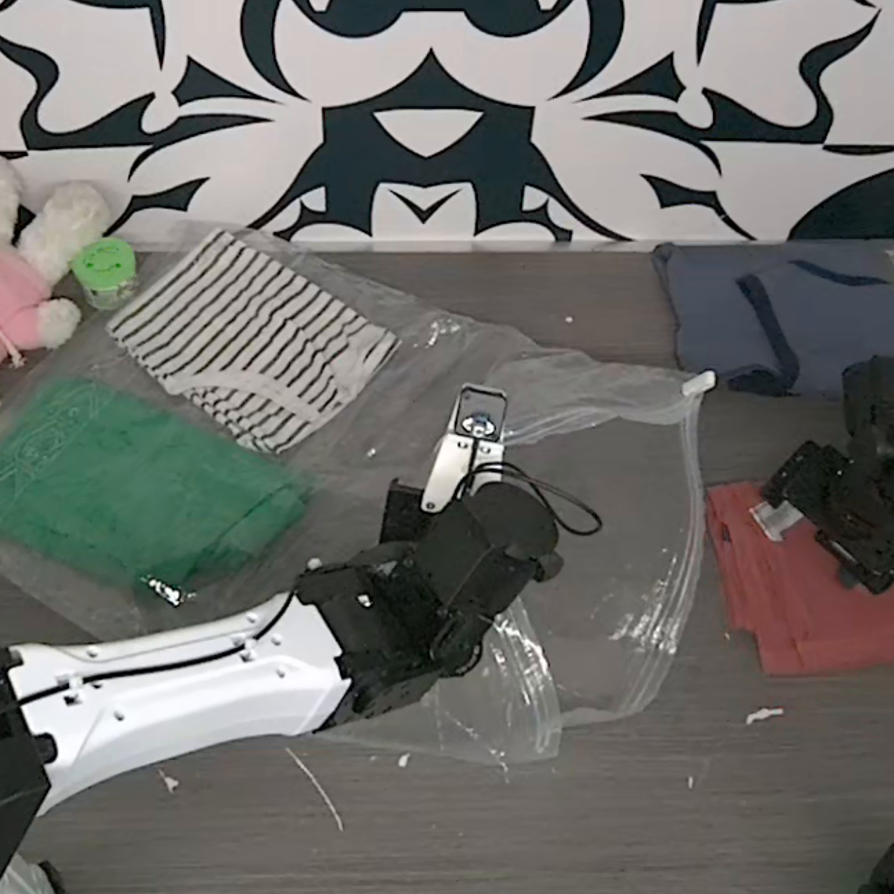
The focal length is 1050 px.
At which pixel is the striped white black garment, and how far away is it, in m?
(277, 355), 1.115 m
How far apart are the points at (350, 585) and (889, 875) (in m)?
0.414
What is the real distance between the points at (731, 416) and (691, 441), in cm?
22.9
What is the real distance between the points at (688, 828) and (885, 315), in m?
0.604
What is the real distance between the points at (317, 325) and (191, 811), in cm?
50.6
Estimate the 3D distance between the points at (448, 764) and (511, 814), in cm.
9.3
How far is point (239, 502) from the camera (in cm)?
99.2
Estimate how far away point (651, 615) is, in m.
0.916
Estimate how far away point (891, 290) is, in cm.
119.5
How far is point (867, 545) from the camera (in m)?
0.878
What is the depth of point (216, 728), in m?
0.512
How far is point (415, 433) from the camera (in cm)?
104.6
